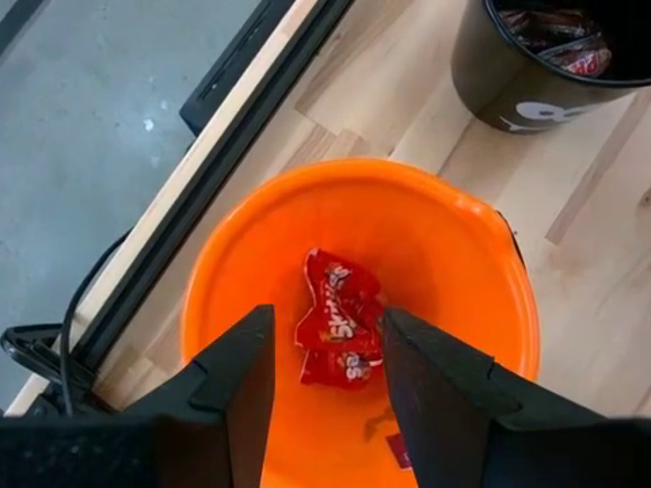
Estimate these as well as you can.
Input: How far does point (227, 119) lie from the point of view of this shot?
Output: 34.4 centimeters
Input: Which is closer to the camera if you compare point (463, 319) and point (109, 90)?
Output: Point (463, 319)
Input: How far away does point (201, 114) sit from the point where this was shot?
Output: 72.3 centimeters
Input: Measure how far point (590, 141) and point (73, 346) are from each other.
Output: 42.9 centimeters
